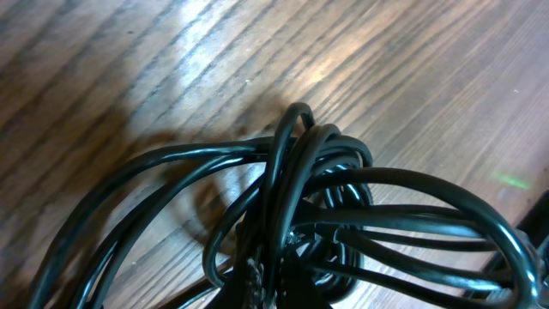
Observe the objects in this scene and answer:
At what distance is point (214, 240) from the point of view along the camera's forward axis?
0.357 ft

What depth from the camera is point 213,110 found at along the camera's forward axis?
104 mm

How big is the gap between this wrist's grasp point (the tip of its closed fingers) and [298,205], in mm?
19

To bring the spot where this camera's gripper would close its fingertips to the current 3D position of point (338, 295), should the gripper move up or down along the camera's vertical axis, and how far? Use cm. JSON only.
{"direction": "down", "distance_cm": 3.3}

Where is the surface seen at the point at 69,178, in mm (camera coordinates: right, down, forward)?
(-66, 8, 88)

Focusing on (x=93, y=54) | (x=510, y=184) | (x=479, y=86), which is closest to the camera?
(x=93, y=54)

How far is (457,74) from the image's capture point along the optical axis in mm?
176

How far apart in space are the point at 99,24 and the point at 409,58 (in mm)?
142

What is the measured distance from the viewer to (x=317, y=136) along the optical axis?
9.1cm

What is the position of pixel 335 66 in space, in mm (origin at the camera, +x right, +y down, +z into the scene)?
(27, -40, 126)

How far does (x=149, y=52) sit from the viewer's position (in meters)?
0.088

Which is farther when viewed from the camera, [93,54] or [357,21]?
[357,21]

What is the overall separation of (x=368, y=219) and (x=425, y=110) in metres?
0.116

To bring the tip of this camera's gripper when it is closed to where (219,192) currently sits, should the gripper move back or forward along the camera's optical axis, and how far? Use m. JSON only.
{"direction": "forward", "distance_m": 0.023}

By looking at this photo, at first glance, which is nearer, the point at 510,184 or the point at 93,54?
the point at 93,54

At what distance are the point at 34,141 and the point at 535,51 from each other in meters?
0.317

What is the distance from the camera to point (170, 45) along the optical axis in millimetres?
90

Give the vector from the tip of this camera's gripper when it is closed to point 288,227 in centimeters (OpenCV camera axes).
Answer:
(0.5, -1.1, -0.9)

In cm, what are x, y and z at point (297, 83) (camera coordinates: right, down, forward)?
(0.9, -3.1, 11.9)

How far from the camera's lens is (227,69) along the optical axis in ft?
0.335

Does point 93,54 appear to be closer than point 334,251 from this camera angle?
Yes

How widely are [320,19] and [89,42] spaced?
0.273 ft

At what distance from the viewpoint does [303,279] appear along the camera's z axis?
6.6 cm

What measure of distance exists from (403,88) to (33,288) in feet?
0.599

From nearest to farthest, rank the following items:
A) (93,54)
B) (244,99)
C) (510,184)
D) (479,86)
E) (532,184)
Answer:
(93,54), (244,99), (479,86), (510,184), (532,184)

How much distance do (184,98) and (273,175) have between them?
0.137 ft

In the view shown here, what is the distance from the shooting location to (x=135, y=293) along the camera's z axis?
4.50 inches
